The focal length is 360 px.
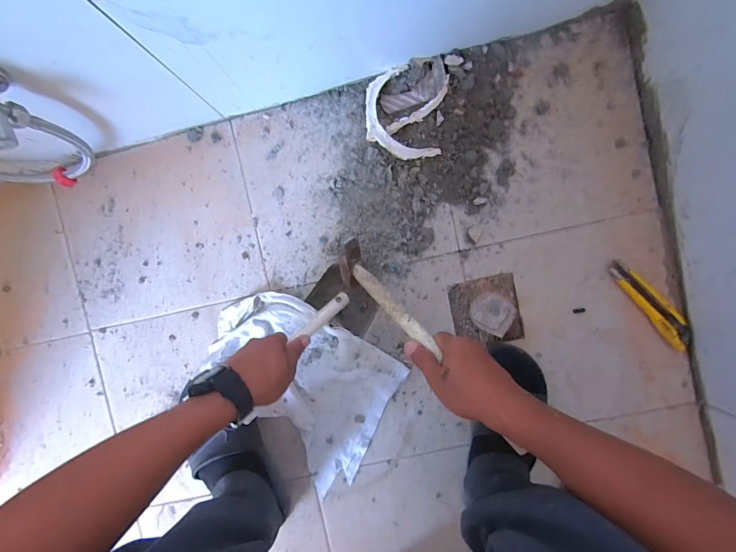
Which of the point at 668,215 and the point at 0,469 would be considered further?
the point at 0,469

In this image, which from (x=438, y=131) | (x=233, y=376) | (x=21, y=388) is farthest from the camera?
(x=21, y=388)

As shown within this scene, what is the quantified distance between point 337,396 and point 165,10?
508 mm

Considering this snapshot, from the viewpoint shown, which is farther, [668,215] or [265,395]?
[668,215]

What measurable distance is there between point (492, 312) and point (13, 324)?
2.530 feet

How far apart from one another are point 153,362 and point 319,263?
0.315 m

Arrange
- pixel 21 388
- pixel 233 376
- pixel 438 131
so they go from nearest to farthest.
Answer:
pixel 233 376 → pixel 438 131 → pixel 21 388

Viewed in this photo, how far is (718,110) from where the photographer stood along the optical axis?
0.436 m

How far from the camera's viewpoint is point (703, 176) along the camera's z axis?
469 millimetres

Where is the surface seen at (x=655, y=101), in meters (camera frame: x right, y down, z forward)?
(0.411, -0.250, 0.514)

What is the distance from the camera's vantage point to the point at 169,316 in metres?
0.574

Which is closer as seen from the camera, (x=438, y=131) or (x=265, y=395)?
(x=265, y=395)

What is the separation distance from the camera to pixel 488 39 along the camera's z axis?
529mm

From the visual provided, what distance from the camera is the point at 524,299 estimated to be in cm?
55.3

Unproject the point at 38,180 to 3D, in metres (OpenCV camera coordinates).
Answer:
(-0.494, -0.143, 0.539)

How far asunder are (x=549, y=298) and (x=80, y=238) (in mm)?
744

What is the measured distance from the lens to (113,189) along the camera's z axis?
0.564 meters

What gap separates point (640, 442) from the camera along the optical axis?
55.8 cm

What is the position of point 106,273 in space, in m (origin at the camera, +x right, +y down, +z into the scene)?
(-0.419, -0.004, 0.577)

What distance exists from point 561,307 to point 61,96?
71.4cm

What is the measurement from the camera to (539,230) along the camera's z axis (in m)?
0.548

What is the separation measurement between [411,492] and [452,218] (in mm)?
438

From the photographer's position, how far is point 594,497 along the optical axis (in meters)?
0.299
